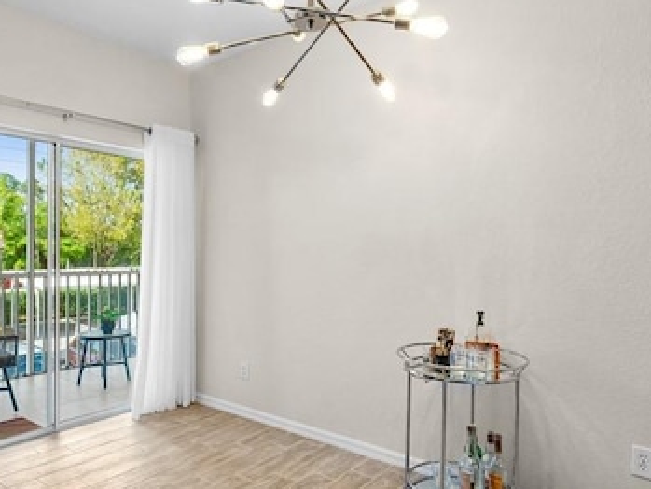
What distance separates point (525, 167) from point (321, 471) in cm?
195

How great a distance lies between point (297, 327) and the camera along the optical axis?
3429mm

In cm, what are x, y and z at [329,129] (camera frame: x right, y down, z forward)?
(1, -73, 326)

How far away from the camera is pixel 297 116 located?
3406 millimetres

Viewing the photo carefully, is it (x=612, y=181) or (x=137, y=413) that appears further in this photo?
(x=137, y=413)

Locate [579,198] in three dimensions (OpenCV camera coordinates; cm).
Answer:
(115, -21, 247)

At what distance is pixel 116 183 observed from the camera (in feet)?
12.1

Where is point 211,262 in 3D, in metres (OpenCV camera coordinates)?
(-0.92, 0.14, 3.92)

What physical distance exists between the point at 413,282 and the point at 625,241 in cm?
102

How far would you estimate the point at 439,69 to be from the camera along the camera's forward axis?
9.31ft

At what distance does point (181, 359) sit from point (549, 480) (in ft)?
8.34

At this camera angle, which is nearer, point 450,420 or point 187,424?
point 450,420

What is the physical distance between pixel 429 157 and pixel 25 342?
9.33ft

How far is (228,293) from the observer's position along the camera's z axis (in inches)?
150

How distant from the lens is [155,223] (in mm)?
3613

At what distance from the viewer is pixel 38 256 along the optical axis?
317cm

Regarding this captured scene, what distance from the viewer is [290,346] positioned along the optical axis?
3.46 meters

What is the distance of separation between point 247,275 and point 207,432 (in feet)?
3.68

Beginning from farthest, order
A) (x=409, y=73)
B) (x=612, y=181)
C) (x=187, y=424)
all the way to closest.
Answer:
(x=187, y=424) → (x=409, y=73) → (x=612, y=181)

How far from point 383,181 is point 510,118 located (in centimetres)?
75

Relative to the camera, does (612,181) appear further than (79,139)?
No

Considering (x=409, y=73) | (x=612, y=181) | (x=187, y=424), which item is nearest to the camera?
(x=612, y=181)

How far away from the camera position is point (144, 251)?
3.61m
